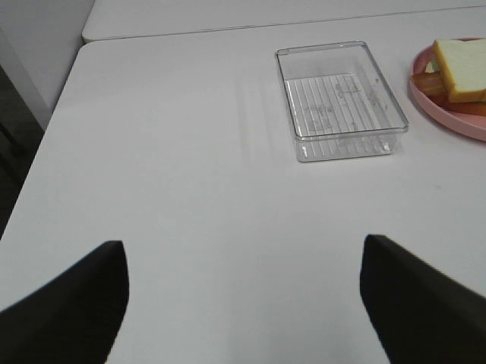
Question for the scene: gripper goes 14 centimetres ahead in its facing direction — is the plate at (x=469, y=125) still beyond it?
yes
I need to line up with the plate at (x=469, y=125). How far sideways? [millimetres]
283 millimetres right, roughly.
